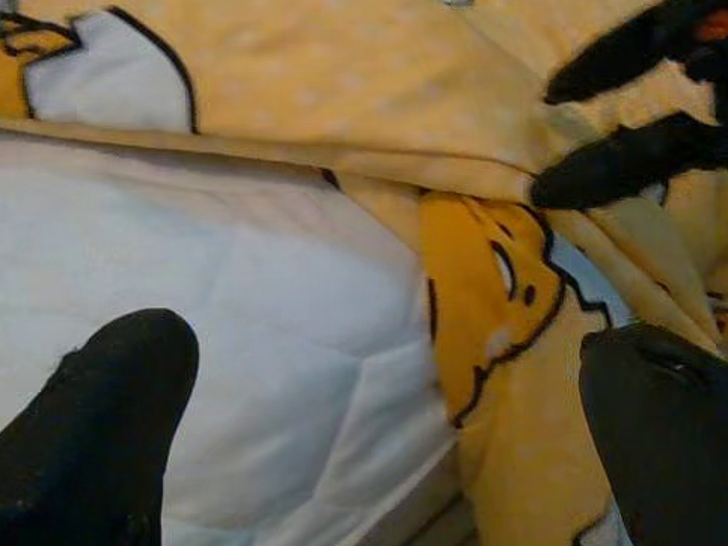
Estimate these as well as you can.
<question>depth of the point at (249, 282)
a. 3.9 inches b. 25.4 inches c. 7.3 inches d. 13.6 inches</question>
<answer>d</answer>
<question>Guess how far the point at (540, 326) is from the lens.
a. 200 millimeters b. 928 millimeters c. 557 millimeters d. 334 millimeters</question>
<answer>d</answer>
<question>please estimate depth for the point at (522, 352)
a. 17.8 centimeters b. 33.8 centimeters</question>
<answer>b</answer>
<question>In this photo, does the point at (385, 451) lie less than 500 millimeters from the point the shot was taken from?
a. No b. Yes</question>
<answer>b</answer>
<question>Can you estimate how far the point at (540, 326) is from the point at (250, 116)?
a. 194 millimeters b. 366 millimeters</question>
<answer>a</answer>
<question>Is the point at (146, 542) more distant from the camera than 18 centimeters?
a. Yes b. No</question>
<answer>b</answer>
